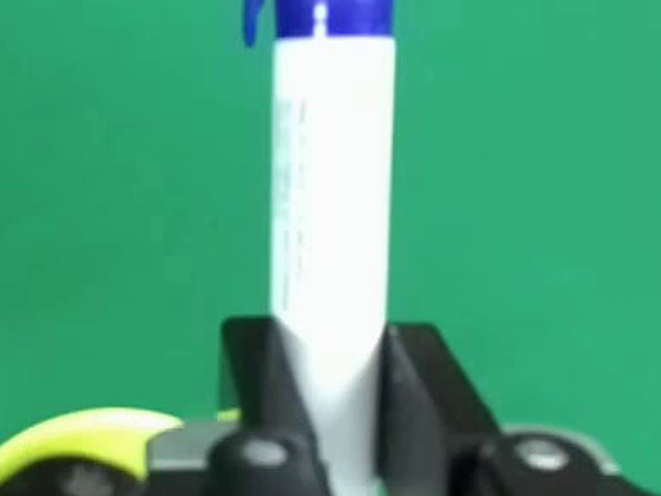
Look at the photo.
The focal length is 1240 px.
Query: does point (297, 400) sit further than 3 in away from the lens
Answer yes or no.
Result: yes
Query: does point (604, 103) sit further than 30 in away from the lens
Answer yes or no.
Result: no
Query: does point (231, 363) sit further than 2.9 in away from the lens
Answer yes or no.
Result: yes
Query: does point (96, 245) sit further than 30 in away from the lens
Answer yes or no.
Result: no
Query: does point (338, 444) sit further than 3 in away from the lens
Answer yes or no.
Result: yes
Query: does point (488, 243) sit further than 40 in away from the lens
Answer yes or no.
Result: no
